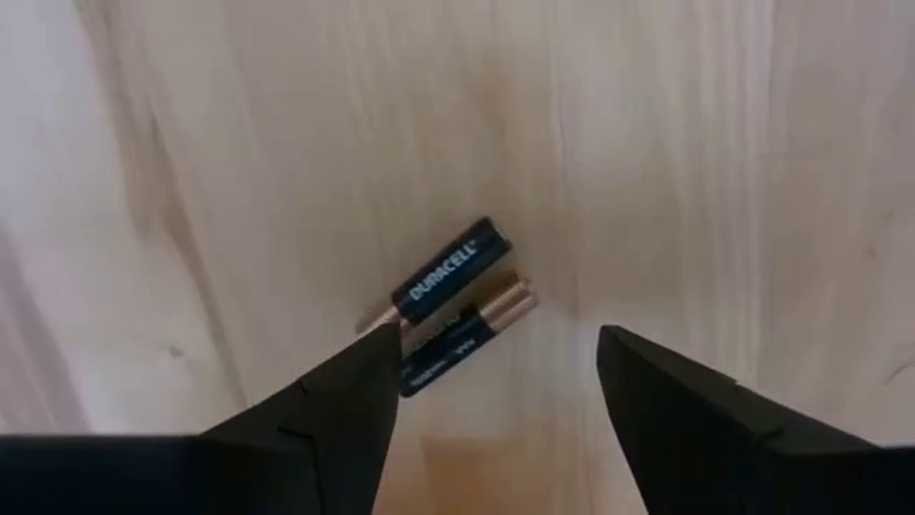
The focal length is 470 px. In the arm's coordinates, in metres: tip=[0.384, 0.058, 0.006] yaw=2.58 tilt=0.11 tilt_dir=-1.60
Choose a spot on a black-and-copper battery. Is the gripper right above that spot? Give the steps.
Black-and-copper battery: at (483, 321)
Spot straight below the gripper: (505, 337)
Offset right in the image ≈ -0.005 m
Offset up in the image ≈ 0.005 m
Image right, in the arm's axes = (cos(yaw), sin(yaw)) = (cos(2.58), sin(2.58)) = (-0.846, 0.533)
Image up, in the arm's axes = (-sin(yaw), cos(yaw)) = (-0.533, -0.846)
Move = offset right × image right + offset up × image up = -0.005 × (-0.846, 0.533) + 0.005 × (-0.533, -0.846) = (0.002, -0.007) m
Goal = tip + move = (0.384, 0.058) + (0.002, -0.007) = (0.386, 0.051) m
Length of the move = √(0.002² + (-0.007)²) = 0.007 m
Lined up (within 0.02 m)? 0.007 < 0.02, so yes
